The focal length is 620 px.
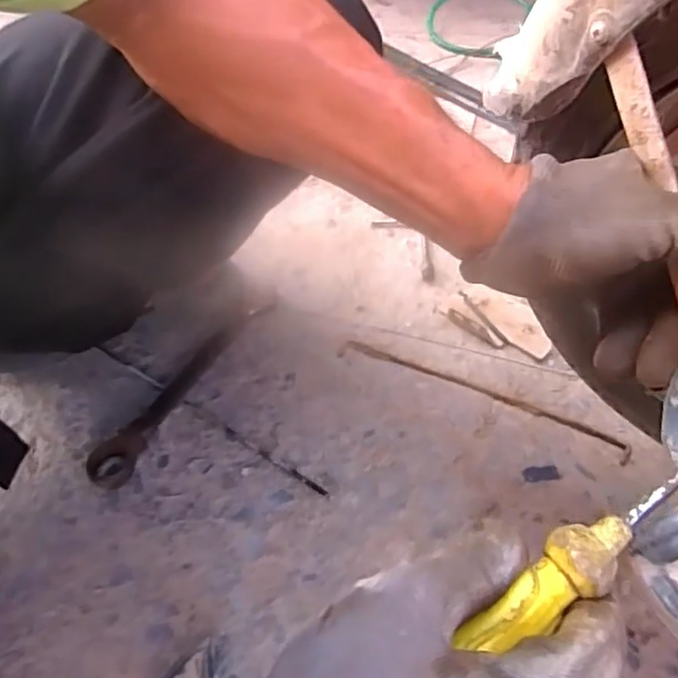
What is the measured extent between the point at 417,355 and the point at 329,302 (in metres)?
0.13

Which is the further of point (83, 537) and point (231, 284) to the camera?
point (231, 284)

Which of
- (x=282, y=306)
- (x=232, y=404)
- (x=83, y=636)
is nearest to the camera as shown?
(x=83, y=636)

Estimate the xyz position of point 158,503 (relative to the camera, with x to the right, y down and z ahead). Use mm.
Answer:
(-166, 151, 568)

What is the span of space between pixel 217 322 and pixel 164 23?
40.7cm

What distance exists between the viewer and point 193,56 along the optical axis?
31.6 cm

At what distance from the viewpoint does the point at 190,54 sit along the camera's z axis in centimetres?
31.6

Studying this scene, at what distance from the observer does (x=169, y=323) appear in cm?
69.4

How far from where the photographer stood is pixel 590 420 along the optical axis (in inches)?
24.02

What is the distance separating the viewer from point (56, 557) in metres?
0.54

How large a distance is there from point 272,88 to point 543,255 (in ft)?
0.52

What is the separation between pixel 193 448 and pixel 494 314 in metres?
0.35

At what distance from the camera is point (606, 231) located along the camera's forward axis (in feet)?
0.87

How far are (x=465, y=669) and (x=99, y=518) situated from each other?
456 millimetres

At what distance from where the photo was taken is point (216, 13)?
0.999 ft

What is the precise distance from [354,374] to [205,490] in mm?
190

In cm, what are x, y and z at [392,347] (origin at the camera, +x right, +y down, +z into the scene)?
(5.8, 0.9, 67.3)

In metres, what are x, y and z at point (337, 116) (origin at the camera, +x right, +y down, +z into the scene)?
(-0.001, -0.111, 0.310)

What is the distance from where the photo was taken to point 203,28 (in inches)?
12.05

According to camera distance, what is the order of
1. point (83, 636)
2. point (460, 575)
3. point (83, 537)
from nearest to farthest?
point (460, 575) → point (83, 636) → point (83, 537)

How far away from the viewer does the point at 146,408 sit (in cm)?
63.0

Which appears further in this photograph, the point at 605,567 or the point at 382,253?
the point at 382,253

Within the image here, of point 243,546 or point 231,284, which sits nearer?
point 243,546
